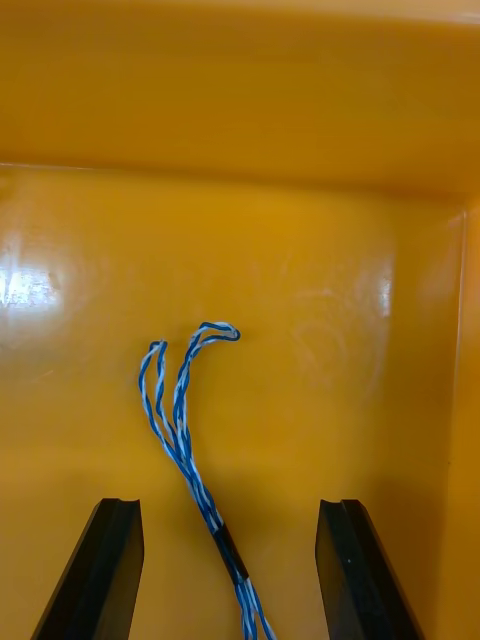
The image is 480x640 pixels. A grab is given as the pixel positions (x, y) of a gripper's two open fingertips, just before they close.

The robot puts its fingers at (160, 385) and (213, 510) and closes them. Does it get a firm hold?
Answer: Yes

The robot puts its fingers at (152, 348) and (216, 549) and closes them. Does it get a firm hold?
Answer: Yes

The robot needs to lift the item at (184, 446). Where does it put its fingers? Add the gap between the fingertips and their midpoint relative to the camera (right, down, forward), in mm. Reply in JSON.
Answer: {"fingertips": [[139, 353], [229, 544]], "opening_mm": 66, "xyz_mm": [-15, 40, 123]}

